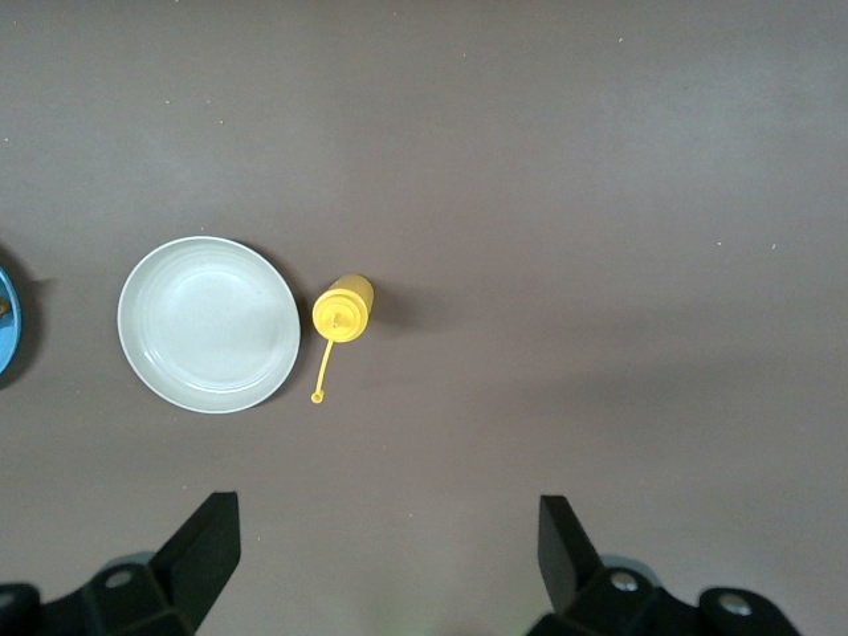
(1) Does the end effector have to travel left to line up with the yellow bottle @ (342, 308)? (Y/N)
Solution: Y.
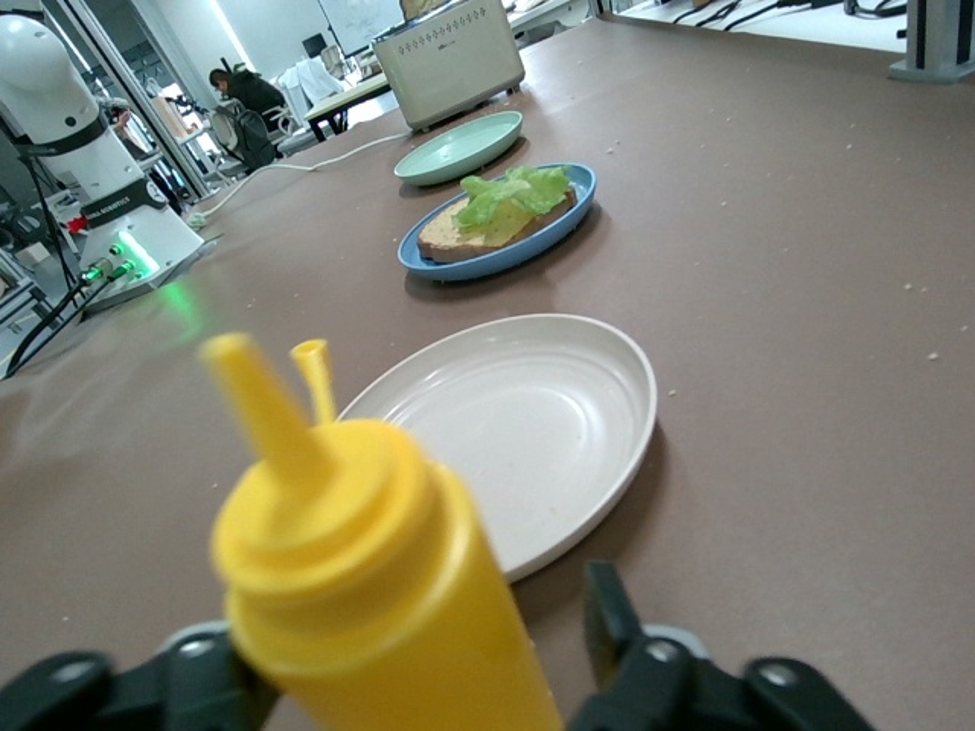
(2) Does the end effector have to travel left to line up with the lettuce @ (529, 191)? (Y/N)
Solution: N.
